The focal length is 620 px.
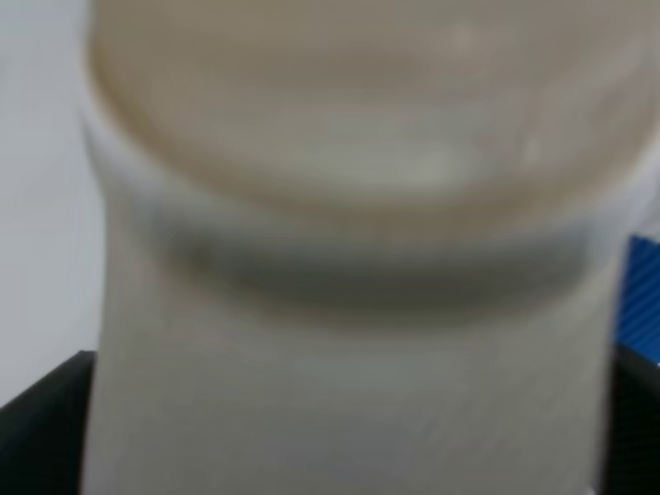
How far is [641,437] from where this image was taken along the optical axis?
101 mm

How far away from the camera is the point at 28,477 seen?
0.279 feet

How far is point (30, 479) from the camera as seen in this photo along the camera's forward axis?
3.37 inches

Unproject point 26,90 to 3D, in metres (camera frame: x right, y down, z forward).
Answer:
(-0.138, -0.074, 0.287)

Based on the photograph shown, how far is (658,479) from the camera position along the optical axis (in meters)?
0.10

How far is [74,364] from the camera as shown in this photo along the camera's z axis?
0.361 feet

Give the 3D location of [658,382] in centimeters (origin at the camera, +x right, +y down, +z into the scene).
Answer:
(5.3, 2.1, 10.1)

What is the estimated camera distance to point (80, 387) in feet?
0.34

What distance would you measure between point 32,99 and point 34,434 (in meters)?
0.24

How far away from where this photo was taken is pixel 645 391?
0.10 metres

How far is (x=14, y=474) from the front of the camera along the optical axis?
0.268 ft

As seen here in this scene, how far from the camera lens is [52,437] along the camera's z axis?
0.302 ft

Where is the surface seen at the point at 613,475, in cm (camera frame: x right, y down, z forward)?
(5.0, 4.0, 11.1)
